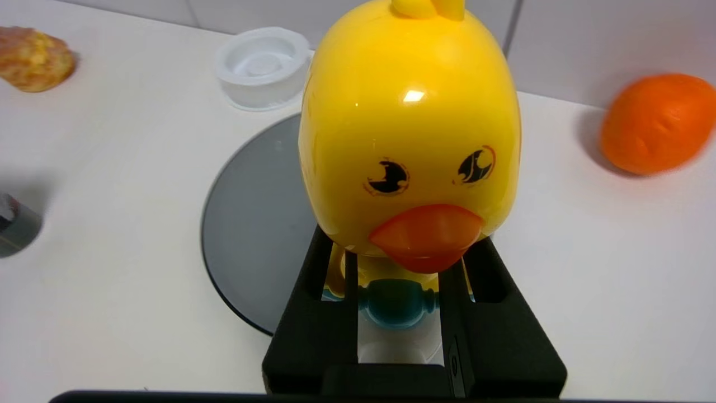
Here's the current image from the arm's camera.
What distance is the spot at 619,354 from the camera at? 9.5 in or so.
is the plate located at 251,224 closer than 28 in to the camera yep
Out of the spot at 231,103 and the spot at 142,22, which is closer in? The spot at 231,103.
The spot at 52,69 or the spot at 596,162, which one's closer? The spot at 596,162, by the look of it.
